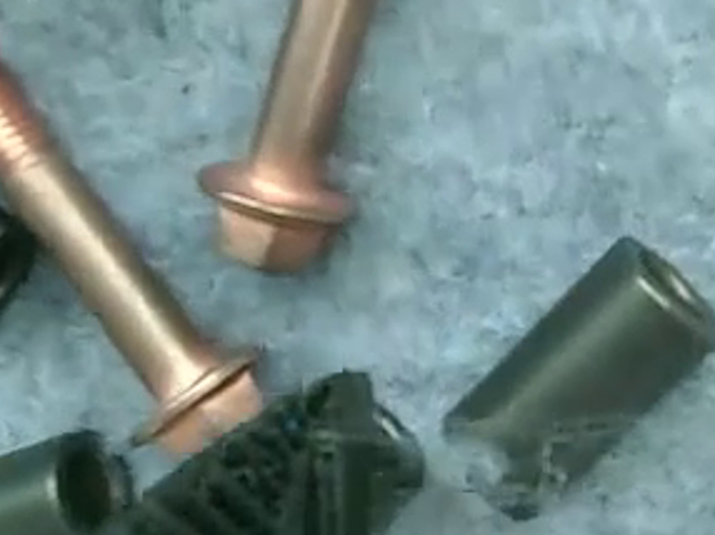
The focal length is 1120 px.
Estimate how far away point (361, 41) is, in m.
0.145
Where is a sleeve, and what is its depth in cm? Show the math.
Position in the image: (588, 373)
Edges: (531, 332), (628, 429)
Span in the image = √((628 - 531)² + (429 - 332)²) = 137 px
Real span ≈ 1.7 cm
Distance = focal length × real span / span in the image = 1120 × 1.7 / 137 = 13.9 cm
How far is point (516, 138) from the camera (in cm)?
14.8
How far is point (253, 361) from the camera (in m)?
0.152
